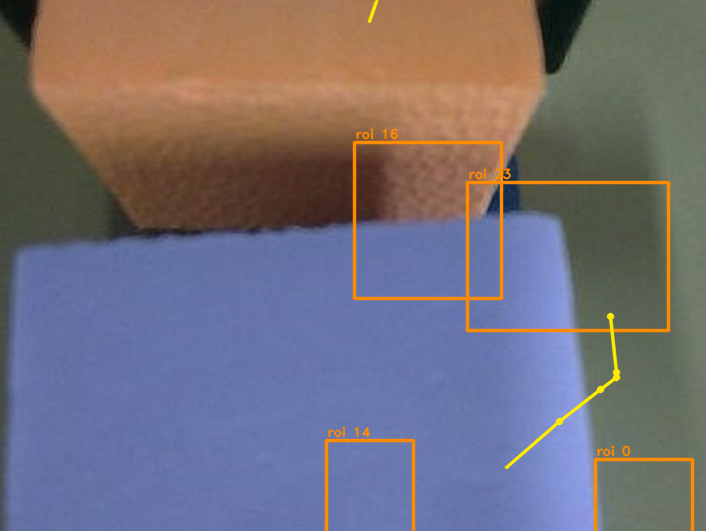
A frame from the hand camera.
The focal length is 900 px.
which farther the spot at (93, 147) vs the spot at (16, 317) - the spot at (93, 147)
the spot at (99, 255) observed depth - 96 millimeters
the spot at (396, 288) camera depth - 95 millimeters
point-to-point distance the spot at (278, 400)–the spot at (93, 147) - 45 millimeters
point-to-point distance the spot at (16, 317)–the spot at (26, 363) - 5 millimeters
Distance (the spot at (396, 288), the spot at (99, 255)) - 32 millimeters
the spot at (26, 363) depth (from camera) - 93 millimeters
